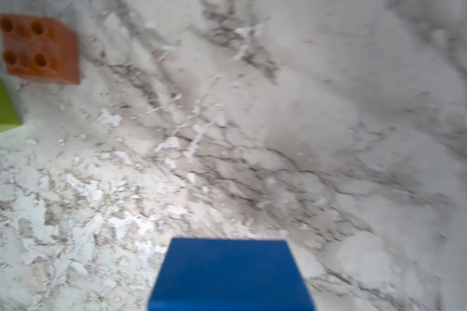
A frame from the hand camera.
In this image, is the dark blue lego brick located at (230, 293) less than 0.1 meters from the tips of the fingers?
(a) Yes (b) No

a

